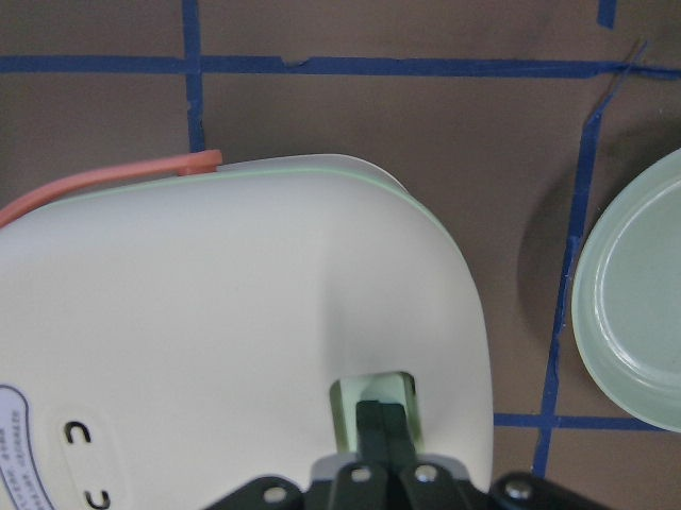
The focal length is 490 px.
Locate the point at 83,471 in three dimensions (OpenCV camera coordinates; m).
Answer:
(-0.085, 0.071, 0.158)

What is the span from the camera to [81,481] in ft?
0.52

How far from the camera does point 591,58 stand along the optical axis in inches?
11.51

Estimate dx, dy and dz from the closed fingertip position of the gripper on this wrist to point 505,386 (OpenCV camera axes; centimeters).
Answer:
(10.2, 3.6, 19.0)

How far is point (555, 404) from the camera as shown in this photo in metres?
0.35

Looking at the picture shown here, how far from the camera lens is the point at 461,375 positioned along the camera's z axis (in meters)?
0.15

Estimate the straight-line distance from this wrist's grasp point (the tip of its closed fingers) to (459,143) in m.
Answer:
0.20

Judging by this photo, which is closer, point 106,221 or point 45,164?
point 106,221

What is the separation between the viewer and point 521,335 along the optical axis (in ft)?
1.11

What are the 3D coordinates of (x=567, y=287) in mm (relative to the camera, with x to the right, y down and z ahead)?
(148, 24, 329)

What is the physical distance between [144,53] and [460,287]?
256 mm

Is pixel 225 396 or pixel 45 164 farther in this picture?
pixel 45 164

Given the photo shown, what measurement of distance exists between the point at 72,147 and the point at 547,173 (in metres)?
0.30

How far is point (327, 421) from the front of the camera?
5.91 inches

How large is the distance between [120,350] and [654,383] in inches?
13.32

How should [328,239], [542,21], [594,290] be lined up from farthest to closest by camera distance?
1. [594,290]
2. [542,21]
3. [328,239]

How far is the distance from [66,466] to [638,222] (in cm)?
32.0

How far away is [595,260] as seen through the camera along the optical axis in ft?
1.00

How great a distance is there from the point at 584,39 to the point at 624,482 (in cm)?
31.6

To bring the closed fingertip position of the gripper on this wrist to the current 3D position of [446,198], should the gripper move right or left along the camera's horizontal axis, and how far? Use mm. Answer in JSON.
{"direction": "right", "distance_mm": 53}

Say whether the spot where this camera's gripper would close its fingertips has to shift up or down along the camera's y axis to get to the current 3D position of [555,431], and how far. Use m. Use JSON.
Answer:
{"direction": "down", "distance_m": 0.071}

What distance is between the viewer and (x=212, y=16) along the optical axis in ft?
0.97

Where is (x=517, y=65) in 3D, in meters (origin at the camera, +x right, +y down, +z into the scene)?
(0.102, -0.112, 0.295)

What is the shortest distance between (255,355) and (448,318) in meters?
0.06

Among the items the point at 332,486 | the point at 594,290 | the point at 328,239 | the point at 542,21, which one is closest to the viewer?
the point at 332,486

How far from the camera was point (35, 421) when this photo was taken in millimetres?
153

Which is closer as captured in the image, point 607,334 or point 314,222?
point 314,222
